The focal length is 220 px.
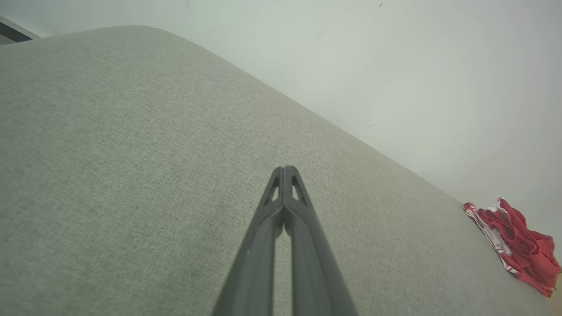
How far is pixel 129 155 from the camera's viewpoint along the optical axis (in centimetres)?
17.8

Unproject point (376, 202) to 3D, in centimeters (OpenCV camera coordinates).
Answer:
(13.6, 5.1, 30.6)

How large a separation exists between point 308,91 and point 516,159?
71.4 cm

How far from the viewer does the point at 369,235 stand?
255 mm

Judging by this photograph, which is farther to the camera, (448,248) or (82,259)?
(448,248)

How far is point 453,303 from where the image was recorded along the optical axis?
0.252 meters

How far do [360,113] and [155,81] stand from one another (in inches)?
21.13

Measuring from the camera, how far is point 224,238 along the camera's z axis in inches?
6.78

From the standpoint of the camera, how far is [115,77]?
0.760 ft

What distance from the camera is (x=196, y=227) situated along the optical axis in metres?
0.168

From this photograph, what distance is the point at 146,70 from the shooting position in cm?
26.6

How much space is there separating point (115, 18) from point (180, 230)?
27.03 inches

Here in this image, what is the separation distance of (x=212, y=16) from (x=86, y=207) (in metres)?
0.556

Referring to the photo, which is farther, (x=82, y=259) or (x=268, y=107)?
(x=268, y=107)

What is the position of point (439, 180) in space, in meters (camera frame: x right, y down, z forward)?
(0.552, 0.047, 0.729)

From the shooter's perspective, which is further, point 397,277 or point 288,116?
point 288,116

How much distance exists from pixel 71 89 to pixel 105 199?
0.440ft

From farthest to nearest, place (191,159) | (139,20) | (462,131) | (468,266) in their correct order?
(462,131), (139,20), (468,266), (191,159)

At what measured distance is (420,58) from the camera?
0.527 m

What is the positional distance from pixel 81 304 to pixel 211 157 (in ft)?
0.471

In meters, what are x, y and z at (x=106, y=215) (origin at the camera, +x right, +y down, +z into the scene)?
(-0.121, 0.033, 0.142)

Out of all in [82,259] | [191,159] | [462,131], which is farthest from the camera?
[462,131]

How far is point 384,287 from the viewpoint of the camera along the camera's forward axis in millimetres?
216
